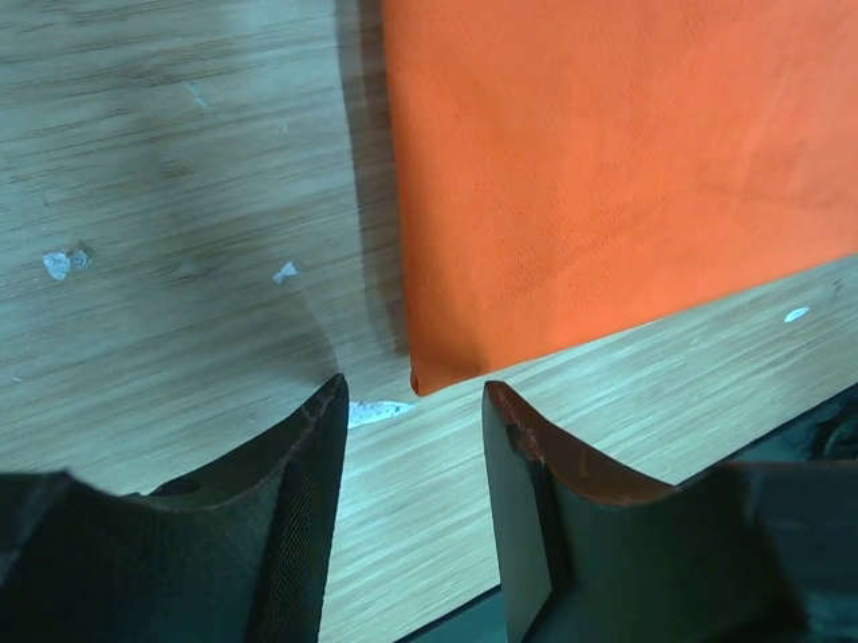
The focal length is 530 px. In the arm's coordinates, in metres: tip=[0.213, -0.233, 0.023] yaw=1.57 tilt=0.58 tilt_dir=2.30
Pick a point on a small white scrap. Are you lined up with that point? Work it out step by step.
Small white scrap: pixel (362, 411)
Spot straight below the gripper: (405, 373)
Gap right in the picture ≈ -0.012 m
Gap up in the picture ≈ -0.014 m
Picture right, in the arm's axes = (cos(yaw), sin(yaw)) = (cos(1.57), sin(1.57)) = (0.001, 1.000)
Picture up, in the arm's axes = (-sin(yaw), cos(yaw)) = (-1.000, 0.001)
Move = gap right · picture right + gap up · picture up = -0.012 · (0.001, 1.000) + (-0.014) · (-1.000, 0.001) = (0.014, -0.012) m
Goal = tip + move = (0.213, -0.233) + (0.014, -0.012) = (0.227, -0.245) m
Length of the move = √(0.014² + (-0.012)²) = 0.018 m
Lined up (within 0.02 m)? 0.018 < 0.02, so yes
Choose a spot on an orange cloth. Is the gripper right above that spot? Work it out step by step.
Orange cloth: pixel (618, 164)
Spot straight below the gripper: (405, 373)
Gap right in the picture ≈ 0.065 m
Gap up in the picture ≈ 0.057 m
Picture right, in the arm's axes = (cos(yaw), sin(yaw)) = (cos(1.57), sin(1.57)) = (0.001, 1.000)
Picture up, in the arm's axes = (-sin(yaw), cos(yaw)) = (-1.000, 0.001)
Move = gap right · picture right + gap up · picture up = 0.065 · (0.001, 1.000) + 0.057 · (-1.000, 0.001) = (-0.057, 0.065) m
Goal = tip + move = (0.213, -0.233) + (-0.057, 0.065) = (0.156, -0.168) m
Length of the move = √((-0.057)² + 0.065²) = 0.086 m
Lined up (within 0.02 m)? 0.086 ≥ 0.02, so no
